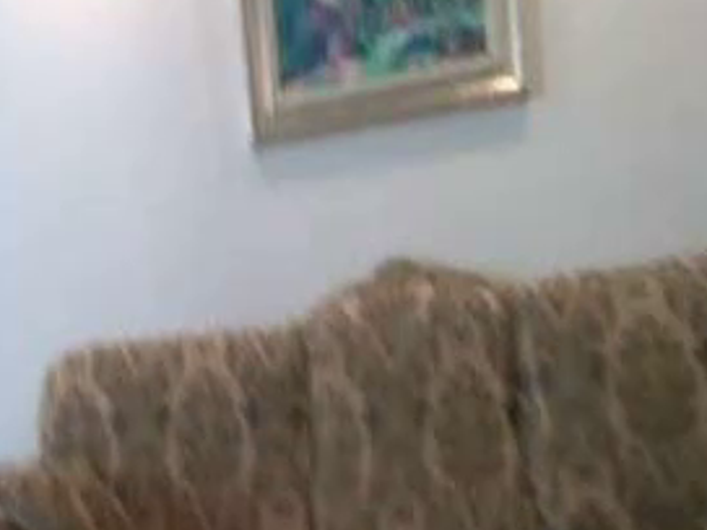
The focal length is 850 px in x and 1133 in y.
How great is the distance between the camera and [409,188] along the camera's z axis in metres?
2.528

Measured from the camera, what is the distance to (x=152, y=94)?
8.316 feet

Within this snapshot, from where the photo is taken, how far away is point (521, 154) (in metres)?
2.534

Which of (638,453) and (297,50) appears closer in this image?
(638,453)

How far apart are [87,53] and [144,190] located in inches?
14.59

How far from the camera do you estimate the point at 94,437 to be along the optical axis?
7.004 feet

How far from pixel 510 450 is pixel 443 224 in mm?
587

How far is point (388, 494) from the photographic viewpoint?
2.100 m

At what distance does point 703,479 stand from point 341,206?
1065 mm

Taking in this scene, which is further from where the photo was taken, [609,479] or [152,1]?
[152,1]

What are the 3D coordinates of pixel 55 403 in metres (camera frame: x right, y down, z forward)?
(-0.803, 0.278, 2.165)

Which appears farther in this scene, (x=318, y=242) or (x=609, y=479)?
(x=318, y=242)

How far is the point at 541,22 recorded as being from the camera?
255.6cm

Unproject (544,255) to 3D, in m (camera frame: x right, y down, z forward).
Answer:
(0.513, -0.012, 2.504)

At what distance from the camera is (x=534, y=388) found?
2165mm

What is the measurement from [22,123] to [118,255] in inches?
17.48

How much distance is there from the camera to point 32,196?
250.9 cm

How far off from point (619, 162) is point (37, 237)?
5.552 ft

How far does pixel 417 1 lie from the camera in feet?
8.347

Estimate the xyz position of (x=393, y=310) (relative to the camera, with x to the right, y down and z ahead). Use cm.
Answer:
(9.3, 9.2, 224.9)

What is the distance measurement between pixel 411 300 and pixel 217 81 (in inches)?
30.95
